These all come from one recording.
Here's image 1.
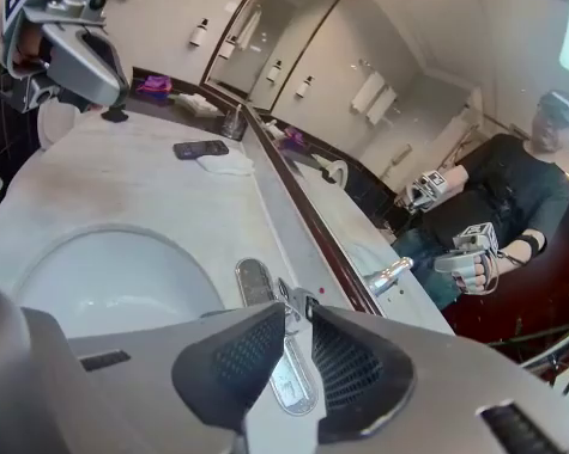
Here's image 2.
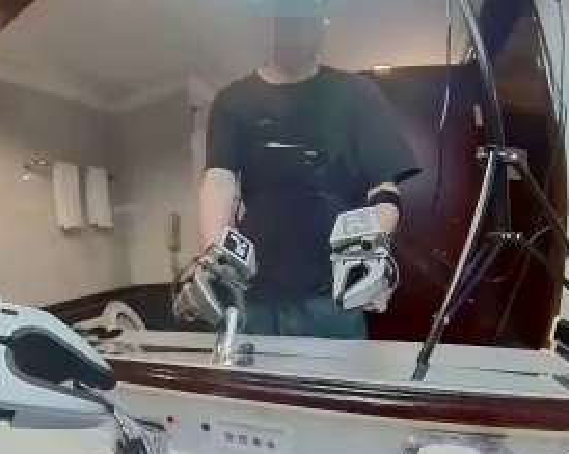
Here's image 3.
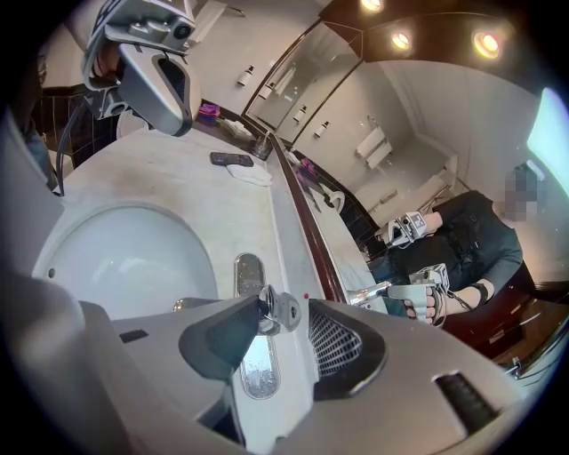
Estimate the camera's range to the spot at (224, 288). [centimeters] 22 cm
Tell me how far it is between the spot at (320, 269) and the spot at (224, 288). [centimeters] 18 cm
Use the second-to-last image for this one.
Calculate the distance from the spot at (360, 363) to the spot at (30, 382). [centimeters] 65 cm
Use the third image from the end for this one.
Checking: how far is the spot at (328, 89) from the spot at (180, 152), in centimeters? 129 cm
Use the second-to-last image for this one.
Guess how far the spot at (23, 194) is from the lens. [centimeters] 132 cm
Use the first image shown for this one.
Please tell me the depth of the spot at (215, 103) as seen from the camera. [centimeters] 86 cm
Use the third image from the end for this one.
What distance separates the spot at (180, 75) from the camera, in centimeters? 81 cm
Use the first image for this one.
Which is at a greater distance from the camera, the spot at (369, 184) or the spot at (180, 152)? the spot at (369, 184)
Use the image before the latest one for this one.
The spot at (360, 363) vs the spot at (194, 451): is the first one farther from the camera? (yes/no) yes
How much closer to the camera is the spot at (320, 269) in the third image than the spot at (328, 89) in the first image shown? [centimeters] 94 cm
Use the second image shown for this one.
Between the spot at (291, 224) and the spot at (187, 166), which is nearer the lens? the spot at (291, 224)
